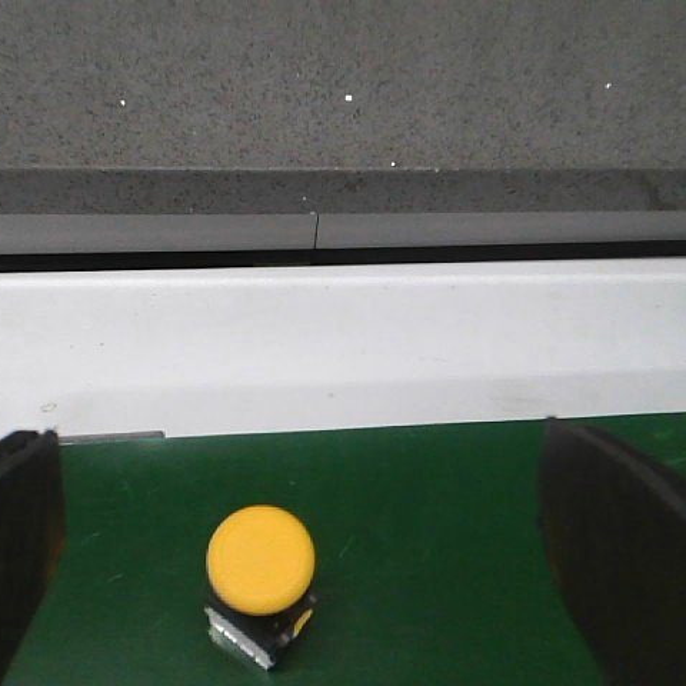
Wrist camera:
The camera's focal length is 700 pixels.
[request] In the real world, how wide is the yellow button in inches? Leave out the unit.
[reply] 1.5
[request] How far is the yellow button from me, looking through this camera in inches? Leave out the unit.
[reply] 9.9
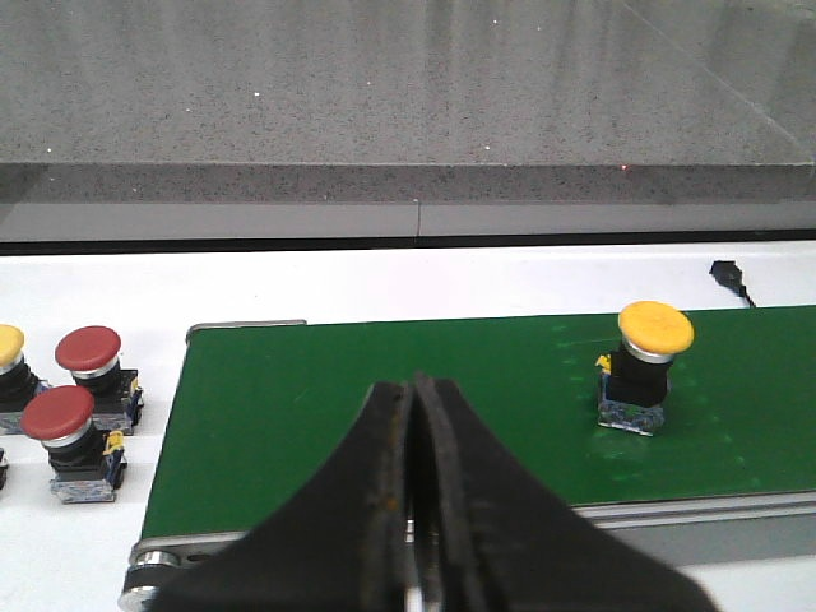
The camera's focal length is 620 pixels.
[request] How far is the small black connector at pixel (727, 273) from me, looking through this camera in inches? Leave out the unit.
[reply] 23.4
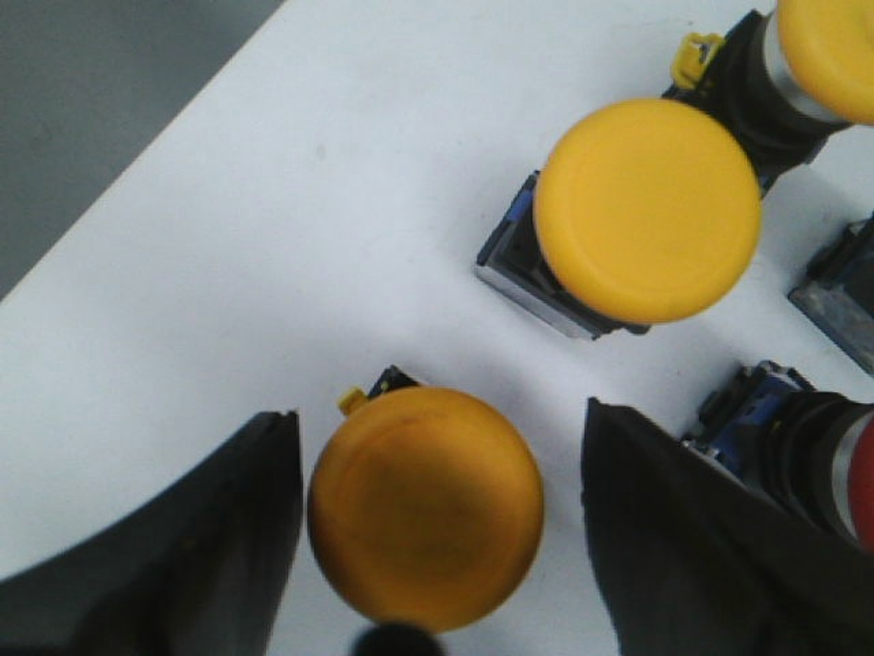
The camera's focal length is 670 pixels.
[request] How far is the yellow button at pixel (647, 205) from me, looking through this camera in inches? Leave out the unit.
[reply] 4.4
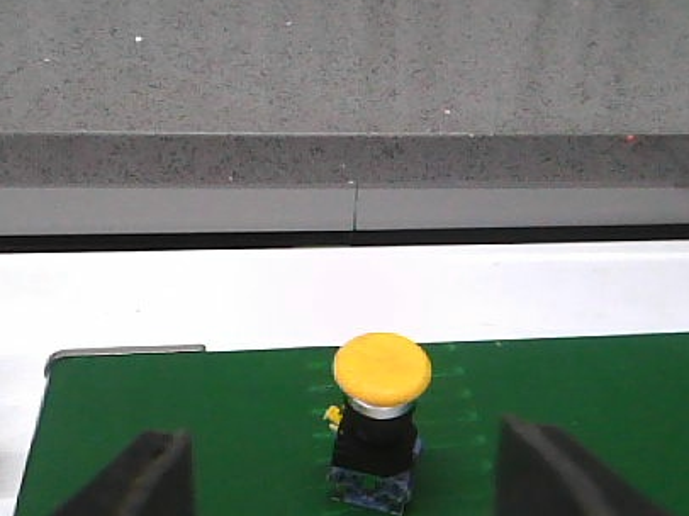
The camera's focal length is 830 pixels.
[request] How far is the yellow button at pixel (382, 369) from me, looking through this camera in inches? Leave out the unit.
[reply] 12.7
